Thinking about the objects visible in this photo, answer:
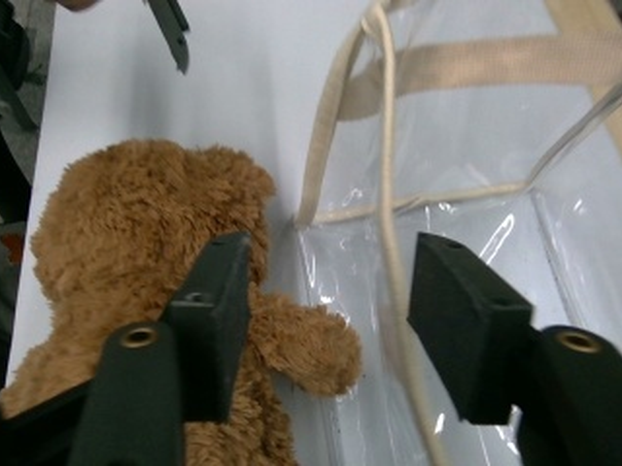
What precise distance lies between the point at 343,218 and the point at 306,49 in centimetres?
18.7

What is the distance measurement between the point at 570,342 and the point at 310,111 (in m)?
0.349

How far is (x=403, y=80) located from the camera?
21.9 centimetres

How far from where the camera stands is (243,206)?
245 mm

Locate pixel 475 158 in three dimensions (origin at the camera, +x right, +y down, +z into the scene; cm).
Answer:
(14.3, -6.5, 37.5)

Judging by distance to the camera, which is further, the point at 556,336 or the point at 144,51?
the point at 144,51

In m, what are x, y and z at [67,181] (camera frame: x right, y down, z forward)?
(-0.131, -0.028, 0.220)

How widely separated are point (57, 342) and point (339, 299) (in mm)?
193

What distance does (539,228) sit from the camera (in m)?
0.351

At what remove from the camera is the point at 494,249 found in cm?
34.2

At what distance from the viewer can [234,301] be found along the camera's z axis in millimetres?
82

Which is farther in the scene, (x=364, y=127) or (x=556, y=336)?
(x=364, y=127)

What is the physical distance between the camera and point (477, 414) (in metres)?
0.077

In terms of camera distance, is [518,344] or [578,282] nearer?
[518,344]

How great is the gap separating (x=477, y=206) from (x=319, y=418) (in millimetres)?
209

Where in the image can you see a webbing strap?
[393, 253]

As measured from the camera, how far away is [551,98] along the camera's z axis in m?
0.406

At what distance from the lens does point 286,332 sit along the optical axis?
0.217 m
